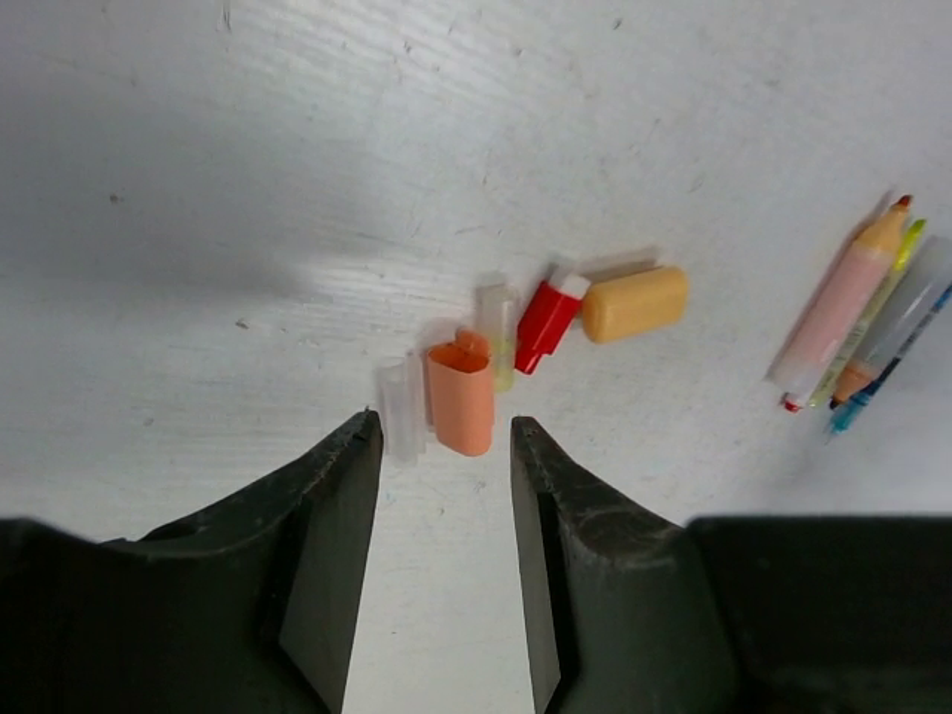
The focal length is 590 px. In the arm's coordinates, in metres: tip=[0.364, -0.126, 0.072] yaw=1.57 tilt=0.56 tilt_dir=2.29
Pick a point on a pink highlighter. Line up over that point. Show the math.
Pink highlighter: pixel (864, 267)
Spot straight below the gripper: (374, 330)
Error right in the image ≈ 0.229 m
Error up in the image ≈ -0.007 m (measured parallel to the ground, though from here the point appears above the landing spot)
Image right, in the arm's axes = (cos(yaw), sin(yaw)) = (cos(1.57), sin(1.57)) = (0.001, 1.000)
Image up, in the arm's axes = (-sin(yaw), cos(yaw)) = (-1.000, 0.001)
Move = error right × image right + error up × image up = 0.229 × (0.001, 1.000) + (-0.007) × (-1.000, 0.001) = (0.007, 0.229) m
Goal = tip + move = (0.364, -0.126) + (0.007, 0.229) = (0.371, 0.103) m
Length of the move = √(0.007² + 0.229²) = 0.229 m
Lined up already (within 0.02 m)? 0.229 ≥ 0.02, so no
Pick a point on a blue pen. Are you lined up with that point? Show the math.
Blue pen: pixel (848, 412)
Spot straight below the gripper: (374, 330)
Error right in the image ≈ 0.282 m
Error up in the image ≈ -0.112 m
Image right, in the arm's axes = (cos(yaw), sin(yaw)) = (cos(1.57), sin(1.57)) = (0.001, 1.000)
Image up, in the arm's axes = (-sin(yaw), cos(yaw)) = (-1.000, 0.001)
Move = error right × image right + error up × image up = 0.282 × (0.001, 1.000) + (-0.112) × (-1.000, 0.001) = (0.112, 0.282) m
Goal = tip + move = (0.364, -0.126) + (0.112, 0.282) = (0.476, 0.156) m
Length of the move = √(0.112² + 0.282²) = 0.303 m
Lined up (within 0.02 m)? 0.303 ≥ 0.02, so no
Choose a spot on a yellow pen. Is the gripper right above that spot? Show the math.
Yellow pen: pixel (821, 394)
Spot straight below the gripper: (374, 330)
Error right in the image ≈ 0.242 m
Error up in the image ≈ -0.086 m
Image right, in the arm's axes = (cos(yaw), sin(yaw)) = (cos(1.57), sin(1.57)) = (0.001, 1.000)
Image up, in the arm's axes = (-sin(yaw), cos(yaw)) = (-1.000, 0.001)
Move = error right × image right + error up × image up = 0.242 × (0.001, 1.000) + (-0.086) × (-1.000, 0.001) = (0.086, 0.242) m
Goal = tip + move = (0.364, -0.126) + (0.086, 0.242) = (0.450, 0.116) m
Length of the move = √(0.086² + 0.242²) = 0.257 m
Lined up (within 0.02 m)? 0.257 ≥ 0.02, so no
